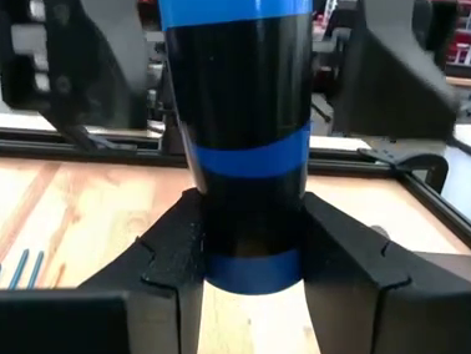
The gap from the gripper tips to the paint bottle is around 41 millimeters.
